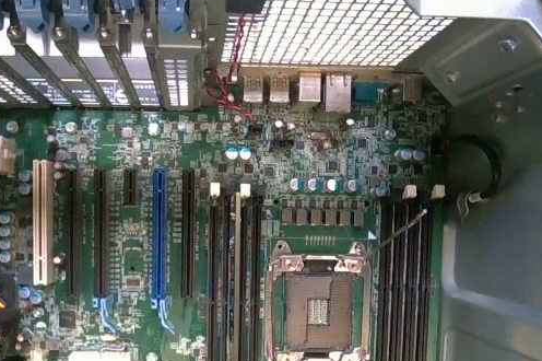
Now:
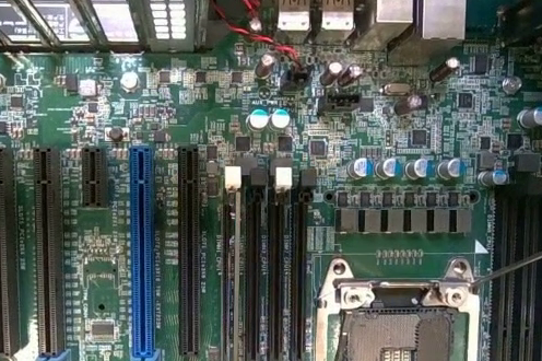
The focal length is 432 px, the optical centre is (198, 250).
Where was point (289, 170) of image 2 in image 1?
[248, 185]
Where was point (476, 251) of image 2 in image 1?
[369, 237]
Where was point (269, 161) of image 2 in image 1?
[238, 179]
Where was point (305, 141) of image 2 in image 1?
[261, 167]
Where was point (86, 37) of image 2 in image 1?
[127, 101]
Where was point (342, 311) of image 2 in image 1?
[283, 273]
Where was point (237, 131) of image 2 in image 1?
[219, 160]
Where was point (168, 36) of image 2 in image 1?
[178, 101]
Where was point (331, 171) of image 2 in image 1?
[277, 185]
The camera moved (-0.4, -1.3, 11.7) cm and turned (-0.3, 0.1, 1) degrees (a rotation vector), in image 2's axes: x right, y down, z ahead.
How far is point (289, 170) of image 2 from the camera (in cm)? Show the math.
Match in image 1: (248, 185)
Lens distortion: small
With the camera's turn undone = (248, 185) rotated by (0.3, -0.1, -1) degrees = (246, 182)
Disparity in x = 246 - 289 = -43 px
Pixels from centre = 246 - 198 = 48 px
Depth = (focal length × move right - pixels from centre × move ahead) / disparity = (432 × (-0.4) - 48 × 11.7) / (-43) = (-172.8 - 561.6) / (-43) = -734.4 / (-43) = 17.1 cm
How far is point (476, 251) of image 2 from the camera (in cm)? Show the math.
Match in image 1: (369, 237)
Lens distortion: small
With the camera's turn undone = (369, 237) rotated by (0.3, -0.1, -1) degrees = (368, 232)
Disparity in x = 368 - 476 = -108 px
Pixels from centre = 368 - 198 = 170 px
Depth = (focal length × move right - pixels from centre × move ahead) / disparity = (432 × (-0.4) - 170 × 11.7) / (-108) = (-172.8 - 1989) / (-108) = -2161.8 / (-108) = 20.0 cm
